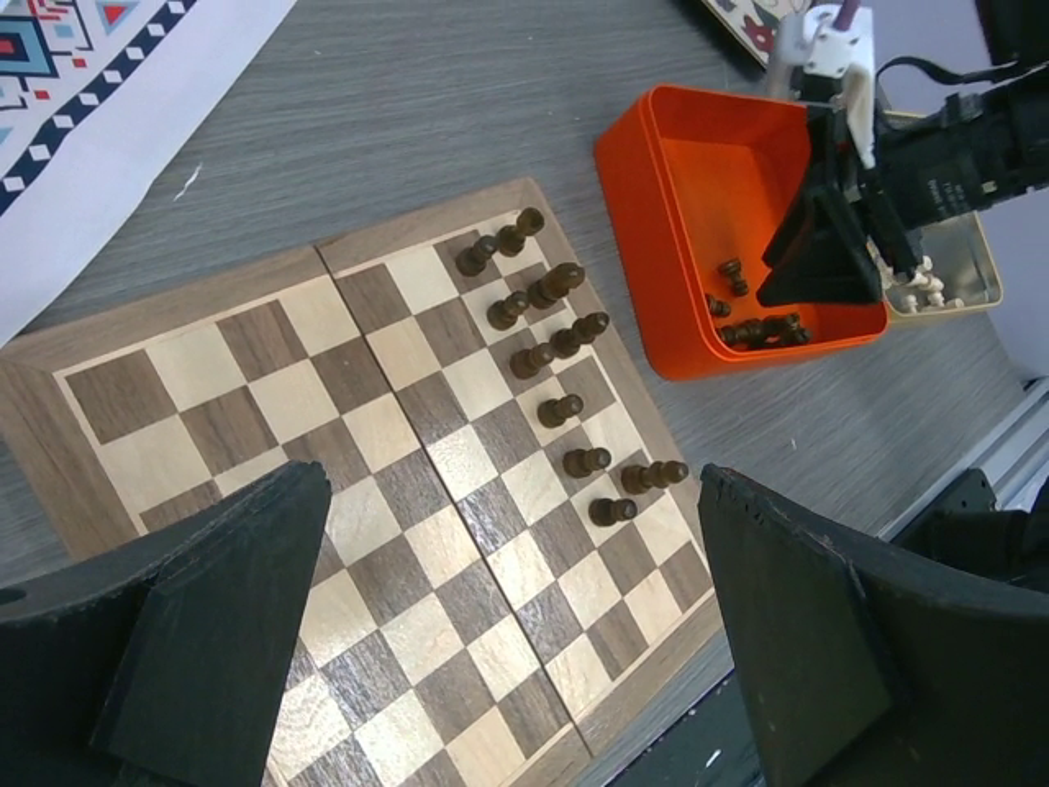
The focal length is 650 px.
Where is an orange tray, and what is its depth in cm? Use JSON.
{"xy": [700, 168], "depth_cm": 49.1}
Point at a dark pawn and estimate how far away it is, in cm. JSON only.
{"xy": [530, 222], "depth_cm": 33.5}
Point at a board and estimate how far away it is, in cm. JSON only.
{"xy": [485, 635], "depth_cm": 30.4}
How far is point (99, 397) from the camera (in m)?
0.253
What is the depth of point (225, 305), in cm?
28.3
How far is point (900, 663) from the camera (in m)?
0.072
